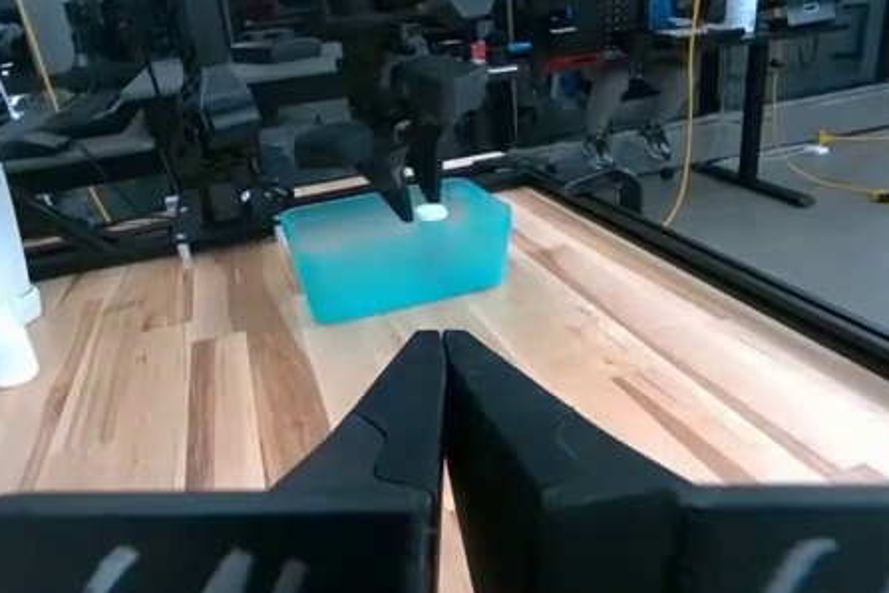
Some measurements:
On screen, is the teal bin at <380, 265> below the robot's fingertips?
No.

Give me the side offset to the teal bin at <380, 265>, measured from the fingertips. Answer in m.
Lining my fingers up with the teal bin at <380, 265> takes a sideways move of 0.016 m left.

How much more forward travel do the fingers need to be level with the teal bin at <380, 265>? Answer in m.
In the pointing direction, the distance still to close between the jaws and the teal bin at <380, 265> is 0.374 m.

